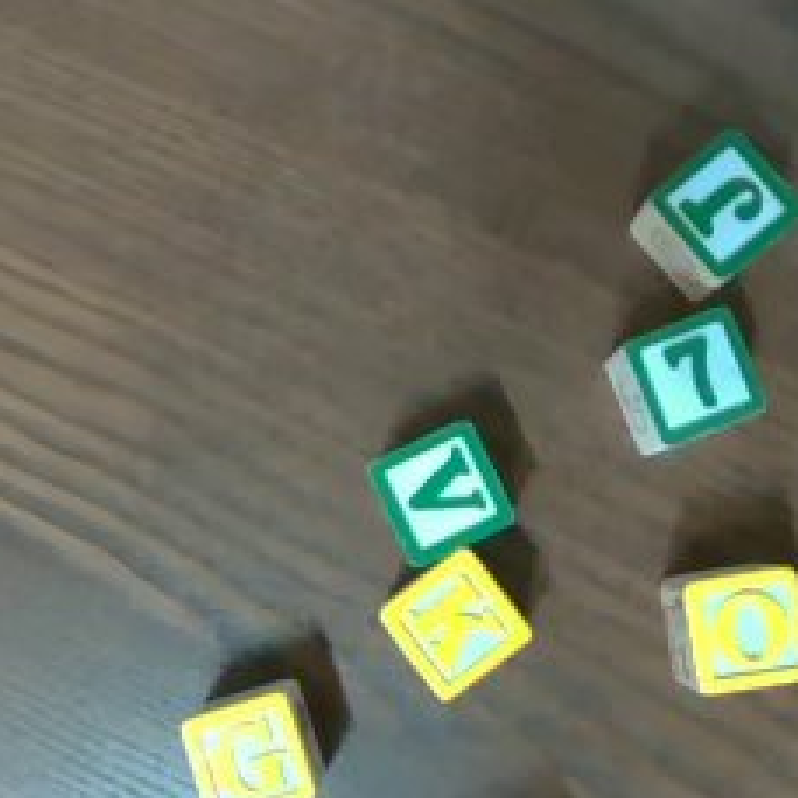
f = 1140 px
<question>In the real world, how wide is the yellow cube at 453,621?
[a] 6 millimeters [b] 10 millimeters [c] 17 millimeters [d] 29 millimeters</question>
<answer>d</answer>
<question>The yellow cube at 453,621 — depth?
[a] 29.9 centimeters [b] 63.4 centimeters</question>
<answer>a</answer>
